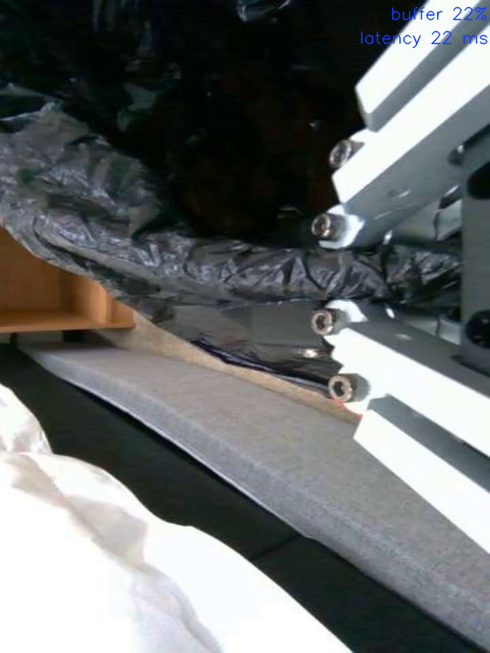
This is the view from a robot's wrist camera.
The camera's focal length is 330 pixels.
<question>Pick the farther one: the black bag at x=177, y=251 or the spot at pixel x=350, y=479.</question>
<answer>spot at pixel x=350, y=479</answer>
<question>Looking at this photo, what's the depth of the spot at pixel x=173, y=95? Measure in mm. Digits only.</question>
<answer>192</answer>
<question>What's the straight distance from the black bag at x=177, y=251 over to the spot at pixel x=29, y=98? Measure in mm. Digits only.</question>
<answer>95</answer>
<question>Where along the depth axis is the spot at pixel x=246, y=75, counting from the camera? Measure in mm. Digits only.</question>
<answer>213</answer>
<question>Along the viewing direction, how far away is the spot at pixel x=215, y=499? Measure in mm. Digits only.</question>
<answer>393</answer>
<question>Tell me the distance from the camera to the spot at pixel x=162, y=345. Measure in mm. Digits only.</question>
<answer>880</answer>
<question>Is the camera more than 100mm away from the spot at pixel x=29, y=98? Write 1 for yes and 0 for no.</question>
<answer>1</answer>
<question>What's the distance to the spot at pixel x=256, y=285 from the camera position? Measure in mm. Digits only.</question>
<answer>109</answer>
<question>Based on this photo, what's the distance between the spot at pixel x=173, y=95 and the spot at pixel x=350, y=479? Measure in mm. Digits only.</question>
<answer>394</answer>
